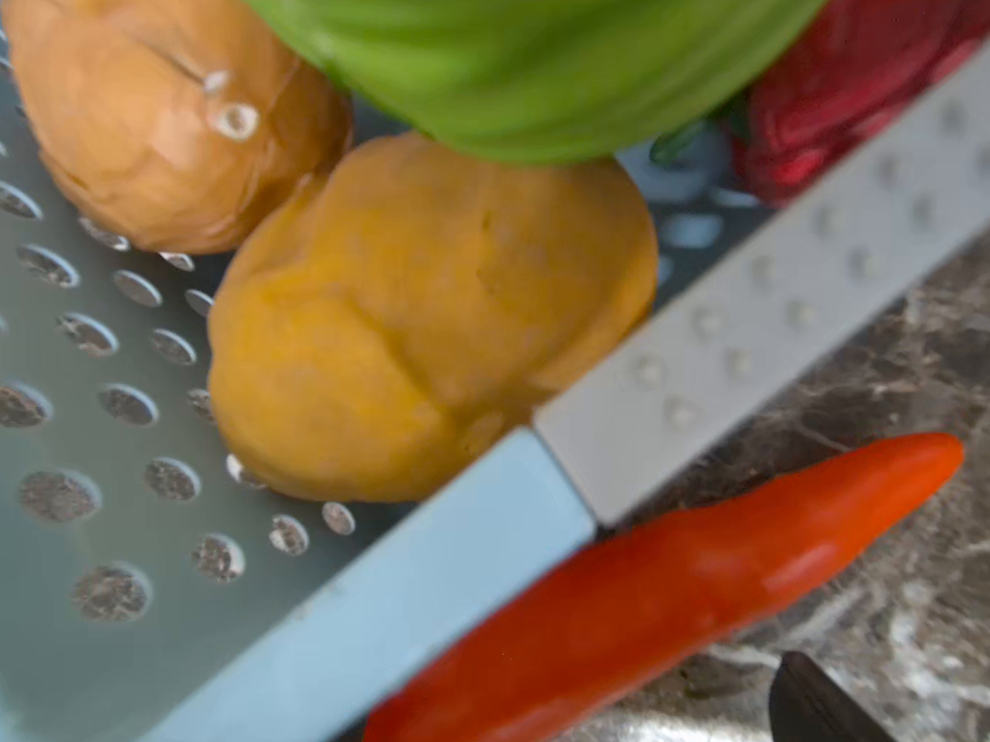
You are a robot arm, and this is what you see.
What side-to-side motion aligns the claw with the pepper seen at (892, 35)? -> 4.9 centimetres to the right
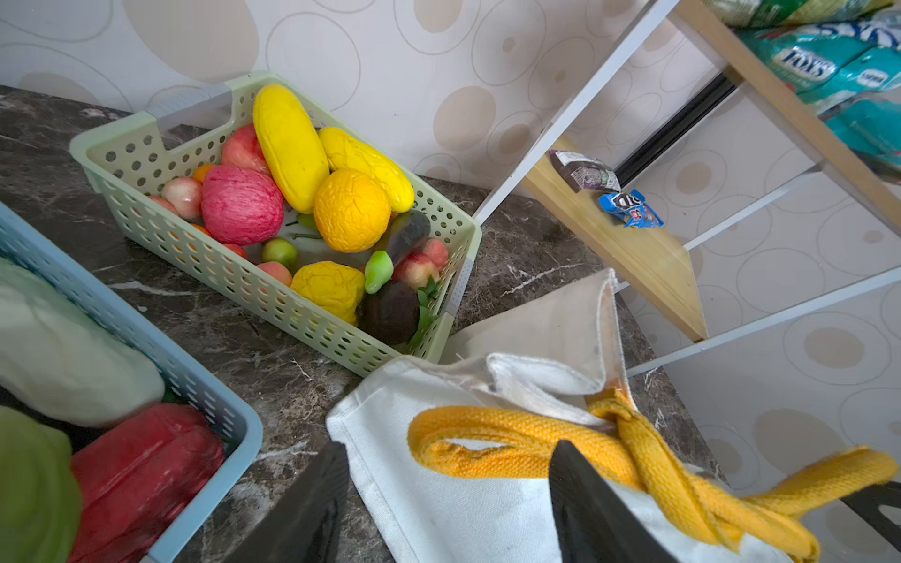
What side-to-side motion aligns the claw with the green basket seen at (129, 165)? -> 24.7 centimetres to the left
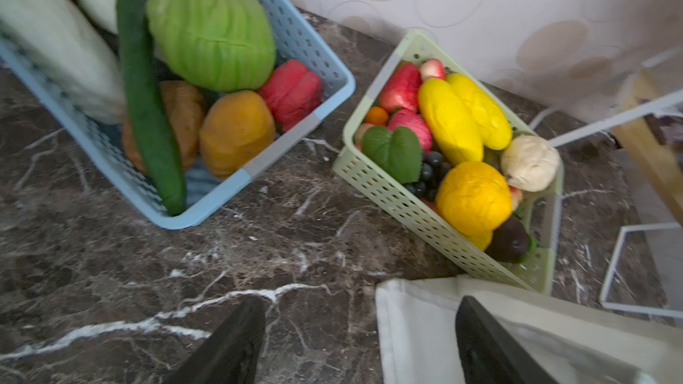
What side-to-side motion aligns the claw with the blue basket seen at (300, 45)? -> 6.3 centimetres to the left
